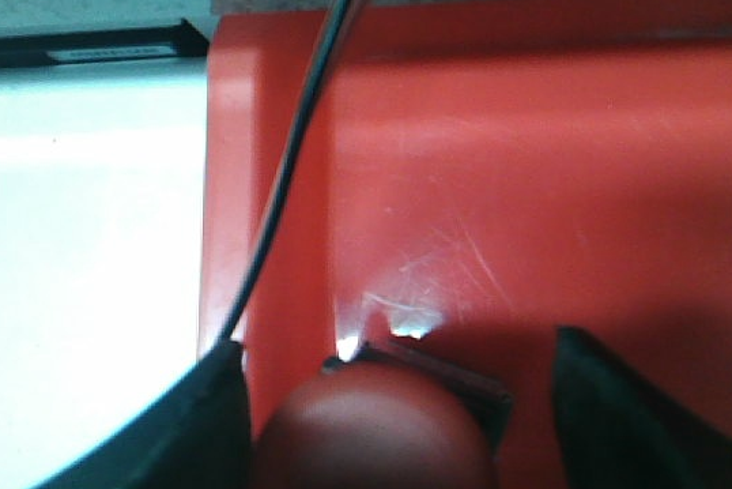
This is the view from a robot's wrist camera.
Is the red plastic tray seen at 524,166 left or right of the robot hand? right
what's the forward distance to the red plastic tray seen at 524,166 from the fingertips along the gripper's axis around 6.9 cm
